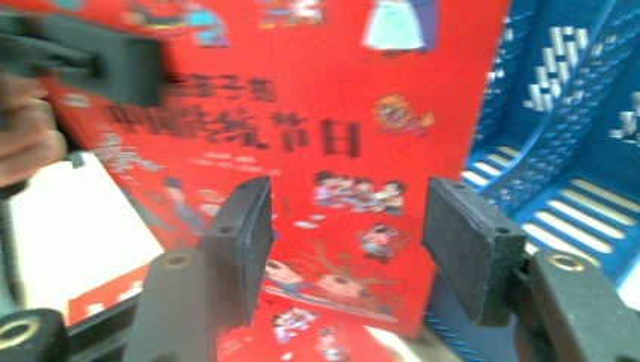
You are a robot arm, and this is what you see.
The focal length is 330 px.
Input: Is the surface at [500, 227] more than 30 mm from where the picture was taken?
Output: yes
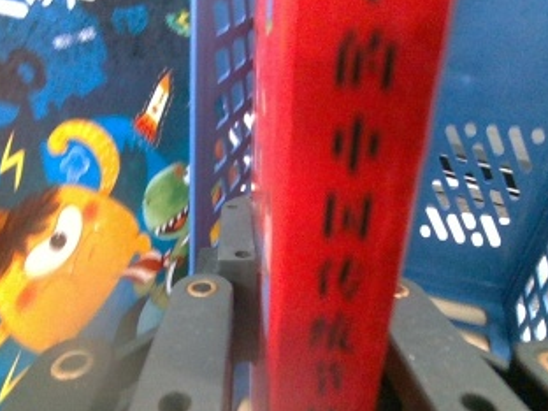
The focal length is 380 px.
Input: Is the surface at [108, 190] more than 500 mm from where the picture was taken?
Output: no
